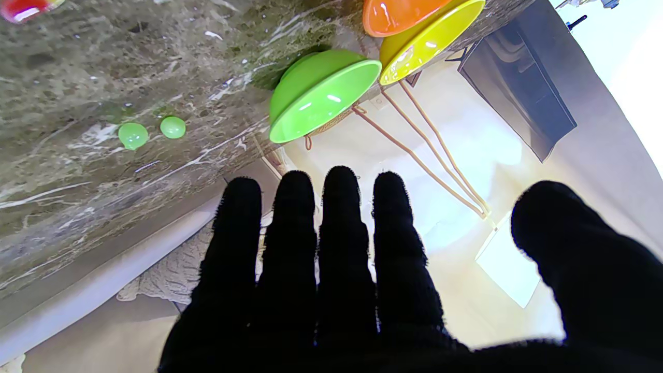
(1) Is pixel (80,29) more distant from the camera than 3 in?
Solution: yes
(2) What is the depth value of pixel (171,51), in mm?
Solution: Looking through the camera, pixel (171,51) is about 181 mm away.
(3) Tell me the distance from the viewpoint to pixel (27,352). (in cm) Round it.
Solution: Pixel (27,352) lies at roughly 45 cm from the camera.
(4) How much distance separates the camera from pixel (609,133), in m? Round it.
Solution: Pixel (609,133) appears at a camera distance of 1.11 m.
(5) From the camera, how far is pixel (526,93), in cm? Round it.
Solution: The range from the camera to pixel (526,93) is 104 cm.
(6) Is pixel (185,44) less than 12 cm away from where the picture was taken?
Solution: no
